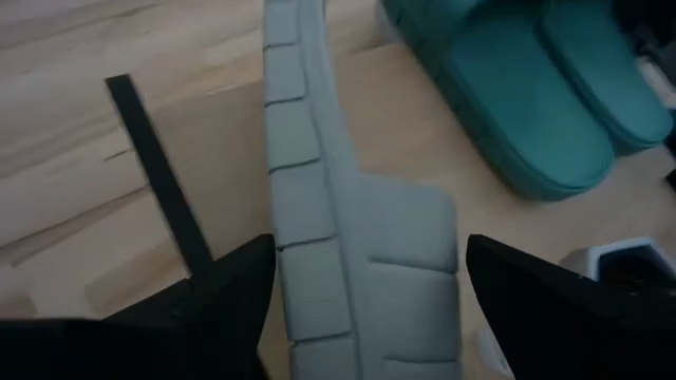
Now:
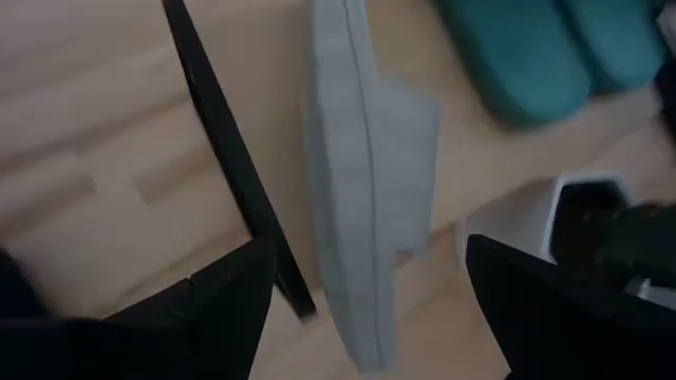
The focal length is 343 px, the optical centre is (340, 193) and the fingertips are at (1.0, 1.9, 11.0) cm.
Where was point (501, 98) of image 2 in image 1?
[517, 168]
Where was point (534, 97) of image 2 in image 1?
[556, 164]
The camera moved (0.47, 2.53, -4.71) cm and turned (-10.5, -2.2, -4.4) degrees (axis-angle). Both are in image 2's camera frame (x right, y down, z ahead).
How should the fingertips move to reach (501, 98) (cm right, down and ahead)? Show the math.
In image 1: (517, 168)
Lens distortion: small
Without the rotation = (517, 168) rotated by (10.5, 2.2, 4.4) degrees = (543, 117)
Disparity in x = 543 - 501 = 42 px
Pixels from centre = 543 - 340 = 203 px
Depth = (focal length × move right - pixels from centre × move ahead) / disparity = (343 × 0.47 - 203 × (-4.71)) / 42 = (161.21 - (-956.13)) / 42 = 1117.34 / 42 = 26.6 cm
Right of the camera = (x - centre x) × depth / focal length = (501 - 340) × 26.6 / 343 = 12.5 cm
Down from the camera = (y - centre y) × depth / focal length = (98 - 193) × 26.6 / 343 = -7.4 cm
Offset = (right, down, depth) - fingertips = (12.5, -7.4, 26.6) - (1.0, 1.9, 11.0) = (11.5, -9.3, 15.6) cm
Would closing now pinch that exact spot? no
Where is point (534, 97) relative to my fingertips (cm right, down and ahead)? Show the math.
In image 1: (556, 164)
Lens distortion: small
Without the rotation = (556, 164) rotated by (10.5, 2.2, 4.4) degrees = (586, 116)
Disparity in x = 586 - 534 = 52 px
Pixels from centre = 586 - 340 = 246 px
Depth = (focal length × move right - pixels from centre × move ahead) / disparity = (343 × 0.47 - 246 × (-4.71)) / 52 = (161.21 - (-1158.66)) / 52 = 1319.87 / 52 = 25.4 cm
Right of the camera ≈ 14.6 cm
Down from the camera ≈ -7.2 cm
Offset = (right, down, depth) - fingertips = (14.6, -7.2, 25.4) - (1.0, 1.9, 11.0) = (13.6, -9.1, 14.4) cm
Would closing now pinch that exact spot? no
